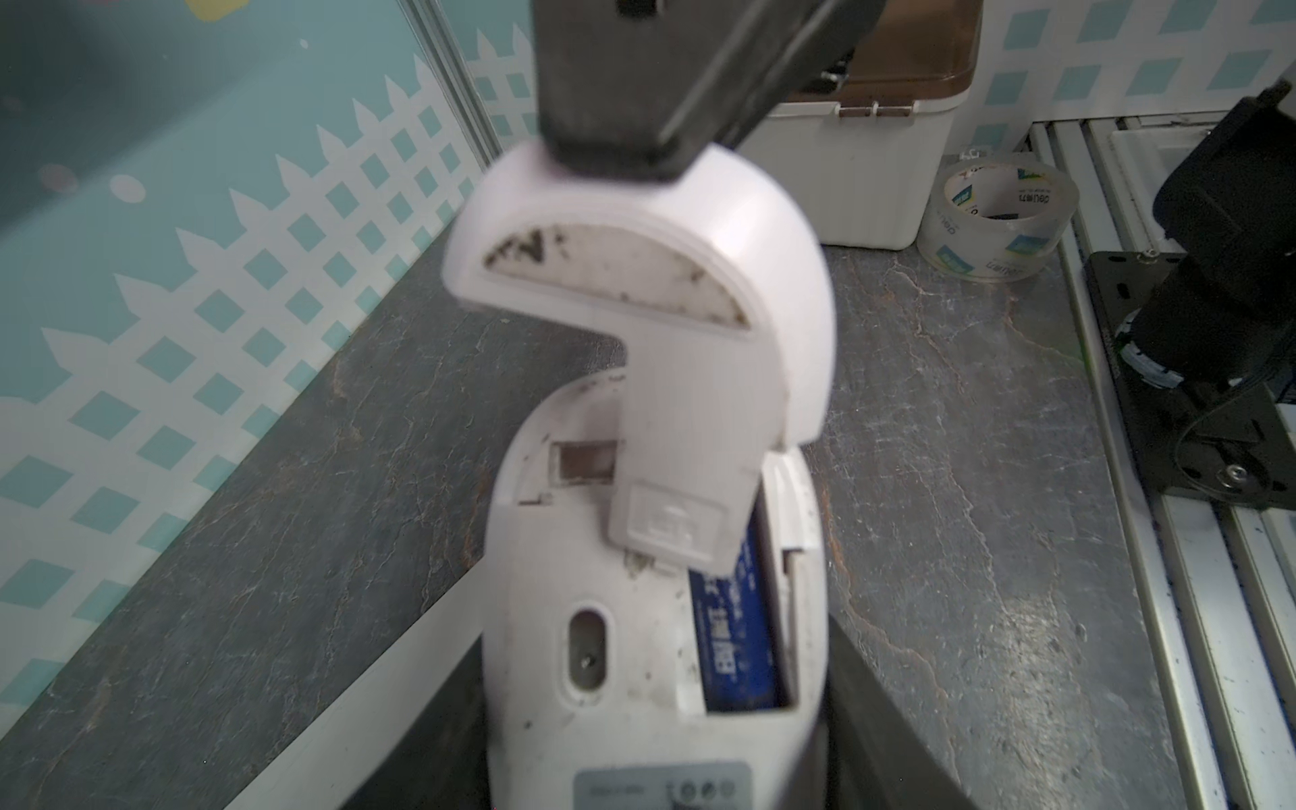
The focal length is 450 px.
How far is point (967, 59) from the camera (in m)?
0.305
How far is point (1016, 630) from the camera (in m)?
0.244
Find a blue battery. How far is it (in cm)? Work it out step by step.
Position in the image: (731, 611)
Edges: (694, 621), (768, 610)
Size in the image = √((768 − 694)² + (621 − 610)²) = 75 px
True size ≈ 1.2 cm
Depth = focal length × true size / size in the image = 450 × 1.2 / 75 = 7.2 cm
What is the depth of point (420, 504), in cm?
37.6
